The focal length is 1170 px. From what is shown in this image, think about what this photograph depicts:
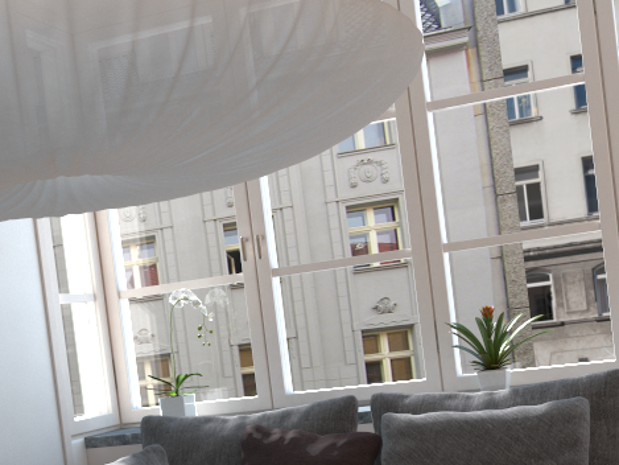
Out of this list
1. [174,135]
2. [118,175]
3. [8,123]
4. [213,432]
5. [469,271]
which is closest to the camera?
[8,123]

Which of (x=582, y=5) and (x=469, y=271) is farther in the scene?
(x=469, y=271)

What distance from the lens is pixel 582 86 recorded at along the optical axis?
194 feet

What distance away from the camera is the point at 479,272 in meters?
59.9

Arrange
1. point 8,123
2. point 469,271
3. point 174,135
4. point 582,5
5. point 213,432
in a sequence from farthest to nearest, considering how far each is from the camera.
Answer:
point 469,271 > point 582,5 > point 213,432 > point 174,135 > point 8,123

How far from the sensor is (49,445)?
4279 millimetres

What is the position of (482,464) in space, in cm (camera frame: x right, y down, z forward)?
(53, 70, 355)

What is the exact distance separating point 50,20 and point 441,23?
199 ft

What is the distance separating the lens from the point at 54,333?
4432 millimetres

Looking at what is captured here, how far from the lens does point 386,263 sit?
62.0m

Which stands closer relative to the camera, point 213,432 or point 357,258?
point 213,432

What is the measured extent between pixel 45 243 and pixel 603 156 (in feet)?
6.84

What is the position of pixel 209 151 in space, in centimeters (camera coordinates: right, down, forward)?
(-18, -14, 209)

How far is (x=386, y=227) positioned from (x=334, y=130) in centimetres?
5994

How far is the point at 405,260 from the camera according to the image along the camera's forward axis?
61.6 meters

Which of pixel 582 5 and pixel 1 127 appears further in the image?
pixel 582 5

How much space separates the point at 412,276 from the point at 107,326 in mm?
56856

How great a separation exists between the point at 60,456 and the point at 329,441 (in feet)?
3.82

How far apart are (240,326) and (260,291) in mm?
60319

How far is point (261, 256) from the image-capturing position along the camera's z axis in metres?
4.63

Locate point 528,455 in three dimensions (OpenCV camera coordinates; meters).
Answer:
(0.66, 0.67, 3.52)

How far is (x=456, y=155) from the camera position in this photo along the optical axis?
199ft

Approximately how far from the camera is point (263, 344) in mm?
4663
